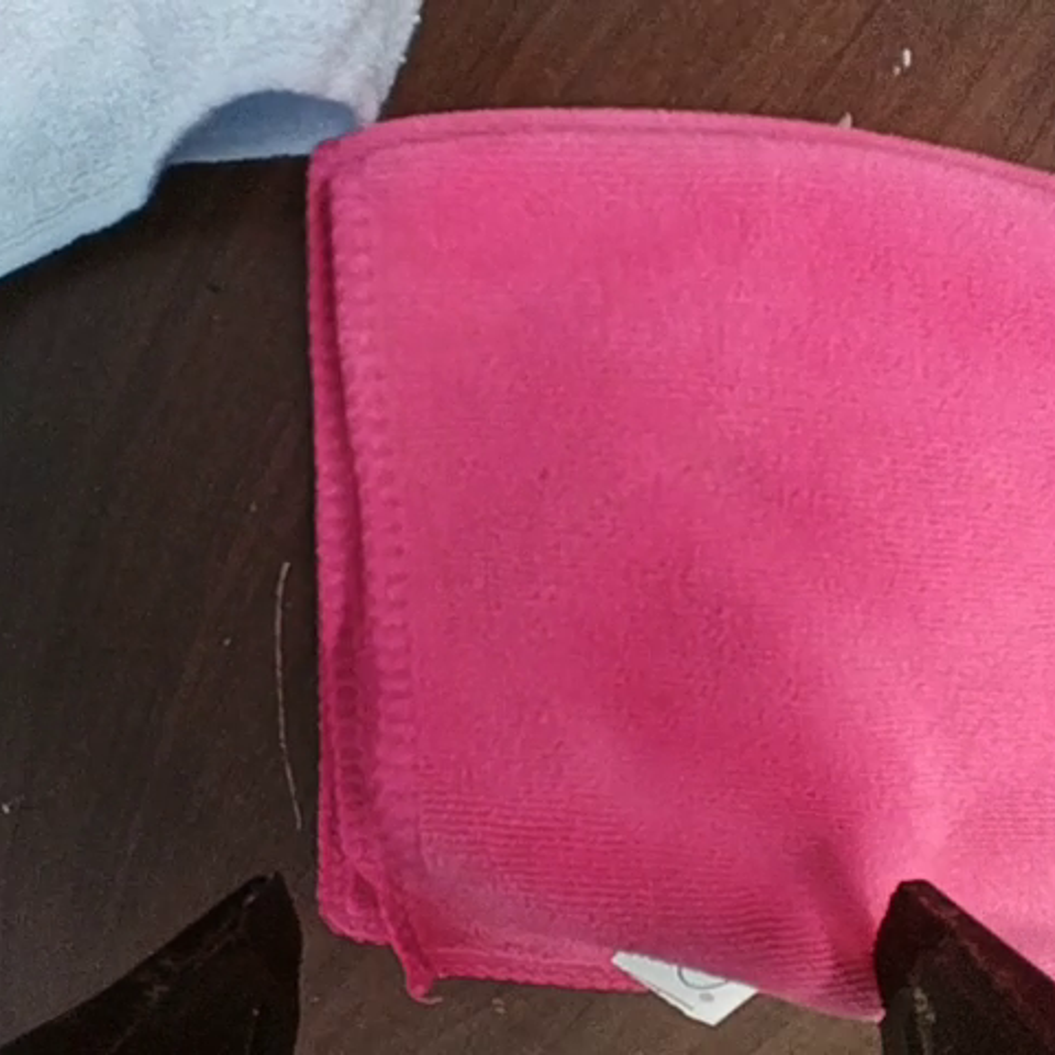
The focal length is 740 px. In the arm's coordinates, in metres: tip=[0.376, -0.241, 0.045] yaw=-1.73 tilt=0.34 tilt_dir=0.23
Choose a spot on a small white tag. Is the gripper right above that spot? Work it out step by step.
Small white tag: at (704, 998)
Spot straight below the gripper: (596, 892)
Offset right in the picture ~ 0.019 m
Offset up in the picture ~ -0.036 m
Picture right, in the arm's axes = (cos(yaw), sin(yaw)) = (cos(-1.73), sin(-1.73)) = (-0.159, -0.987)
Picture up, in the arm's axes = (-sin(yaw), cos(yaw)) = (0.987, -0.159)
Move = offset right * picture right + offset up * picture up = 0.019 * (-0.159, -0.987) + (-0.036) * (0.987, -0.159) = (-0.039, -0.013) m
Target = tip + move = (0.376, -0.241) + (-0.039, -0.013) = (0.337, -0.254) m
Length of the move = sqrt((-0.039)**2 + (-0.013)**2) = 0.041 m
Lined up (within 0.02 m)? 0.041 >= 0.02, so no
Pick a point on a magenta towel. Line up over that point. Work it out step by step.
Magenta towel: at (792, 511)
Spot straight below the gripper: (596, 892)
Offset right in the picture ~ 0.027 m
Offset up in the picture ~ 0.057 m
Picture right, in the arm's axes = (cos(yaw), sin(yaw)) = (cos(-1.73), sin(-1.73)) = (-0.159, -0.987)
Picture up, in the arm's axes = (-sin(yaw), cos(yaw)) = (0.987, -0.159)
Move = offset right * picture right + offset up * picture up = 0.027 * (-0.159, -0.987) + 0.057 * (0.987, -0.159) = (0.052, -0.036) m
Target = tip + move = (0.376, -0.241) + (0.052, -0.036) = (0.428, -0.277) m
Length of the move = sqrt(0.052**2 + (-0.036)**2) = 0.063 m
Lined up already (within 0.02 m)? 0.063 >= 0.02, so no
